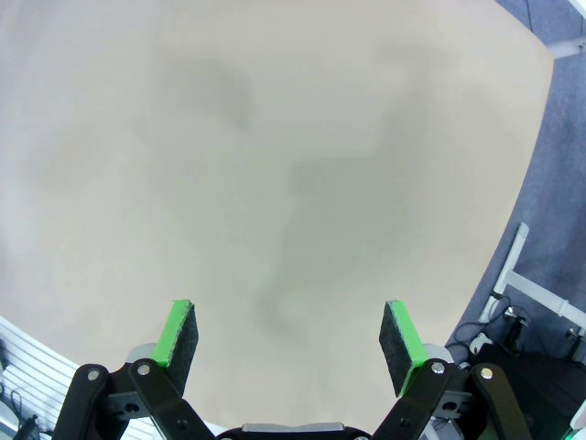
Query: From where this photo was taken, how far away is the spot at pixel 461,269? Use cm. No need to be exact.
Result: 36 centimeters
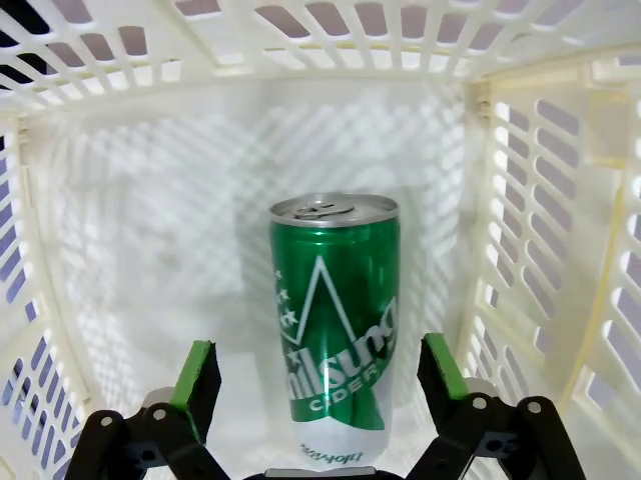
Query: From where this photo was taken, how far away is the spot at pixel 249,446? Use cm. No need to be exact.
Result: 22 centimeters
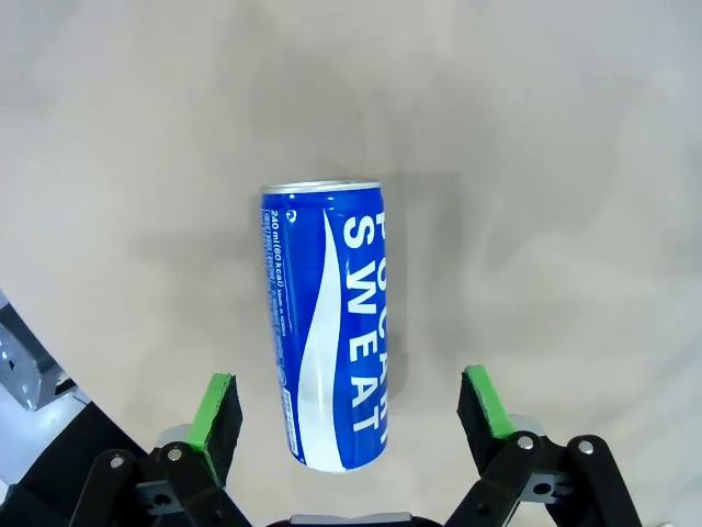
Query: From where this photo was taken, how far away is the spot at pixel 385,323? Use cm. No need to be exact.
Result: 17 centimeters
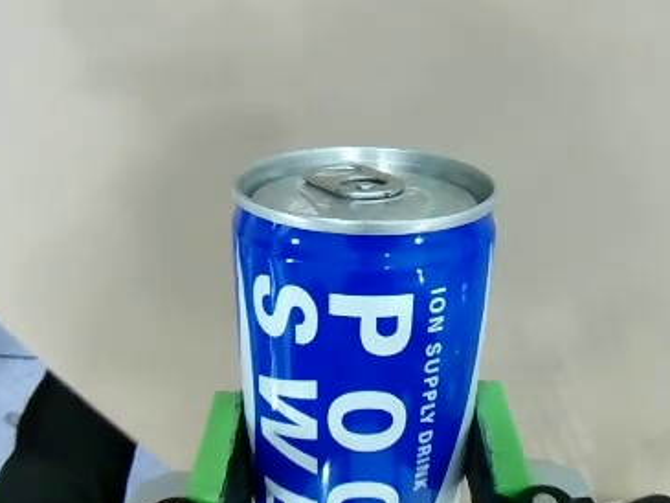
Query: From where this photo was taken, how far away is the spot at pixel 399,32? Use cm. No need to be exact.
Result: 33 centimeters
